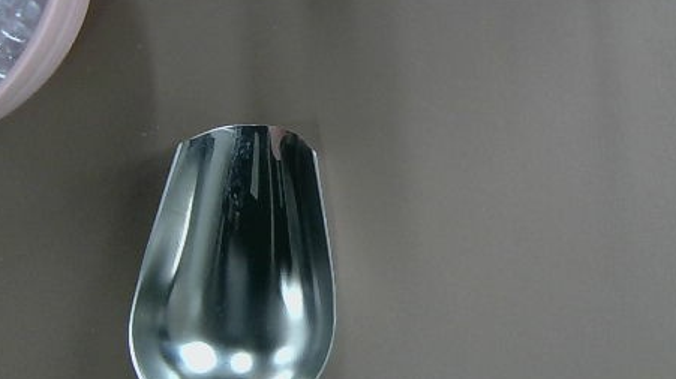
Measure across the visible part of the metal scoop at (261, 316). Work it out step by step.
Physical size ≈ 9.8 cm
Edges: (131, 316), (333, 316)
Apparent size = 333 − 131 = 202 px
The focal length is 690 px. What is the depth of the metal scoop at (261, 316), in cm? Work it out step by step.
Depth = focal length × physical size ÷ apparent size = 690 × 9.8 ÷ 202 = 33.5 cm
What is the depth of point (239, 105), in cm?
37.7
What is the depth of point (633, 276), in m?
0.39
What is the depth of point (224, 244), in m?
0.35
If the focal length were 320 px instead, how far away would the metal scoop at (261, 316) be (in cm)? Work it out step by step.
Depth = focal length × physical size ÷ apparent size = 320 × 9.8 ÷ 202 = 15.5 cm
